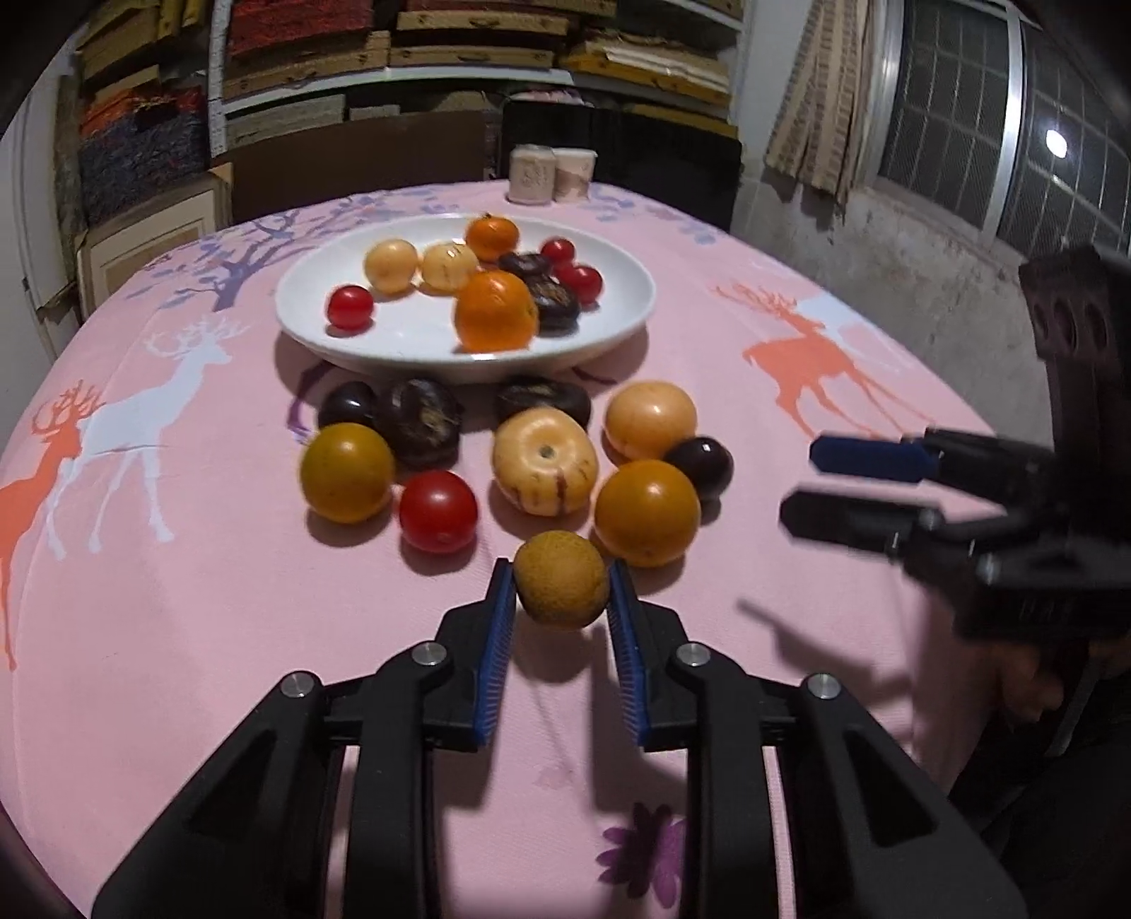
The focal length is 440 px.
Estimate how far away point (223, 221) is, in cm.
85.0
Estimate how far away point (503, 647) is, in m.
0.093
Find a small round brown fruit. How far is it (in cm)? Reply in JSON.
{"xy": [559, 569], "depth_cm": 10.7}
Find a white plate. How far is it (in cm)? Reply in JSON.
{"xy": [410, 336], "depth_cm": 24.0}
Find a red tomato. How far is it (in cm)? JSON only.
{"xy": [437, 512], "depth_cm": 14.0}
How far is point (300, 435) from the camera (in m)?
0.186
